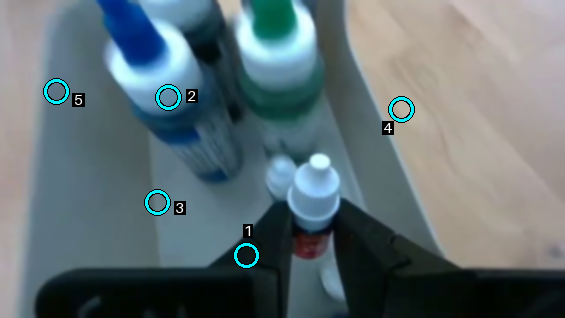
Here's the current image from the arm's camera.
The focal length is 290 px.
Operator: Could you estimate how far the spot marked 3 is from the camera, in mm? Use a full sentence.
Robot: The spot marked 3 has a depth from the camera of 175 mm.
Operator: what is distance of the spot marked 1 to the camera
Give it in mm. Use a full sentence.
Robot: The distance from the camera to the spot marked 1 is 64 mm.
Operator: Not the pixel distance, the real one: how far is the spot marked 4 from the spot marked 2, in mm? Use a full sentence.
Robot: A string stretched from the spot marked 4 to the spot marked 2 would measure 152 mm.
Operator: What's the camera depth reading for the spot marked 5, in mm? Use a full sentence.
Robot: The image puts the spot marked 5 at a depth of 123 mm.
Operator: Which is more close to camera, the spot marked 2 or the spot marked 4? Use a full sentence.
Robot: Between the spot marked 2 and the spot marked 4, the one that comes first in depth is the spot marked 2.
